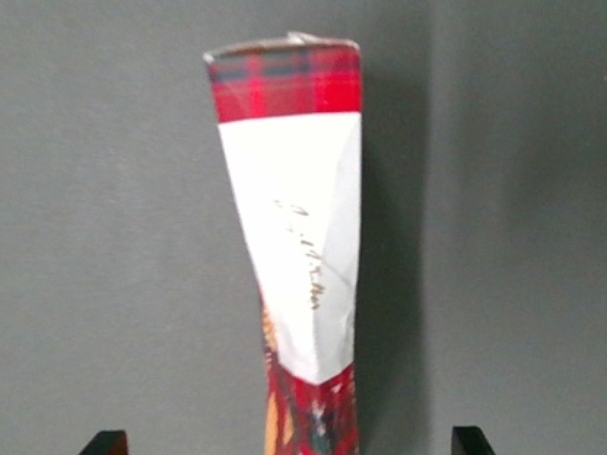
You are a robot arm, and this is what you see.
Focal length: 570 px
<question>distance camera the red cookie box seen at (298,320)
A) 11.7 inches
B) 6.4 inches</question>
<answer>B</answer>
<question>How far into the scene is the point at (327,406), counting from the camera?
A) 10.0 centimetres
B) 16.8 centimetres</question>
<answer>B</answer>
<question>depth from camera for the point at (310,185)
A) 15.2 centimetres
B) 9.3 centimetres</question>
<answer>A</answer>
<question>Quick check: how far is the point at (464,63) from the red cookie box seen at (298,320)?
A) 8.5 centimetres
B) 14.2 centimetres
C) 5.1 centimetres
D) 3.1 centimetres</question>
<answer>B</answer>
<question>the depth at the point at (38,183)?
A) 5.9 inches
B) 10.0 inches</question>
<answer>B</answer>
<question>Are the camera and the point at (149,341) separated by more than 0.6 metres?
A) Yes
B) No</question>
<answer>B</answer>
